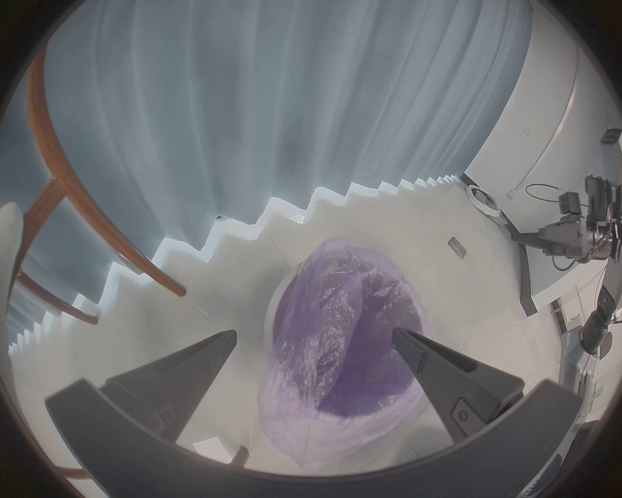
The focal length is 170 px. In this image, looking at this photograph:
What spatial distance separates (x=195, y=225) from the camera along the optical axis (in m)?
0.399

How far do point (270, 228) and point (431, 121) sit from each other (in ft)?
2.794

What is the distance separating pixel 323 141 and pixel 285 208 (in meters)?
0.309

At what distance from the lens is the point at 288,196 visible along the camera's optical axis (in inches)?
22.71

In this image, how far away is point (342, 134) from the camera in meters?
0.500

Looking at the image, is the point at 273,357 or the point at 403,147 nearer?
the point at 273,357

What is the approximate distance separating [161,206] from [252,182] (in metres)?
0.233

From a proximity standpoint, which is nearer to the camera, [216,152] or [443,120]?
[216,152]

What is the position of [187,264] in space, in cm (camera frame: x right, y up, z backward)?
(-37.8, -4.4, -44.2)

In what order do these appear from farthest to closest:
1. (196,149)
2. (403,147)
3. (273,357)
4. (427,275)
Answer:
1. (403,147)
2. (427,275)
3. (196,149)
4. (273,357)

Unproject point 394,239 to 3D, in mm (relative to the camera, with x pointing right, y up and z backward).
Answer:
(347, 42, -645)

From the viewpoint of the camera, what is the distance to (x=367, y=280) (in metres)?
0.225

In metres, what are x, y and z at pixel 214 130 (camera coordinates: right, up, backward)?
(-0.206, 0.256, -0.281)

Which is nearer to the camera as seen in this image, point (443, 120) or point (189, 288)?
point (189, 288)

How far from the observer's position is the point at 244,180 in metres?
0.376

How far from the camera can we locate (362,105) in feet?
1.323

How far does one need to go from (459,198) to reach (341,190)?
1240 mm

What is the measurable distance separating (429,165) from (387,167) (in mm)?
541

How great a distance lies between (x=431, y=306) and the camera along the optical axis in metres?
0.487

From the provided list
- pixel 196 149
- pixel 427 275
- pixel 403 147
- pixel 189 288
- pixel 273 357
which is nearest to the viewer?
pixel 273 357

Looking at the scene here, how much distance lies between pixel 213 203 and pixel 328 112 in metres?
0.409

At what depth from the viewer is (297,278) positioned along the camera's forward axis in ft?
0.661

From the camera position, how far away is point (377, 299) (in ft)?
0.787
